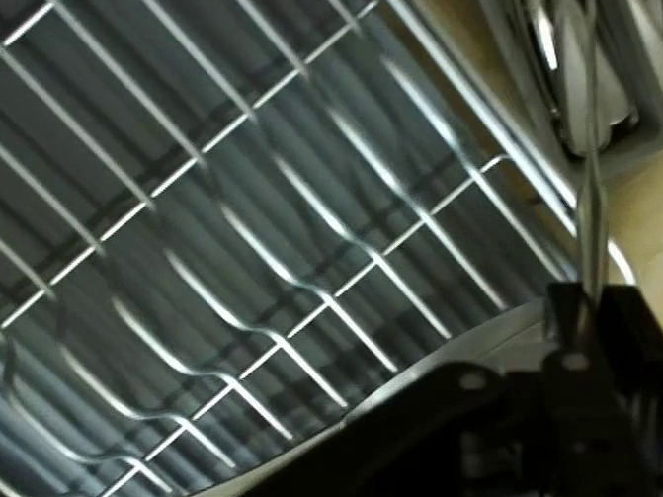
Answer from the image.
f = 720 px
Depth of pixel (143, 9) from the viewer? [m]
Maybe 0.340m.
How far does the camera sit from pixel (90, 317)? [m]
I'd estimate 0.370m.
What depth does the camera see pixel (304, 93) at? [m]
0.345m or so.
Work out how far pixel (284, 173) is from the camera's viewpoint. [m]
I'd say 0.354m.
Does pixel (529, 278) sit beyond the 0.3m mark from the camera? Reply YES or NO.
YES.
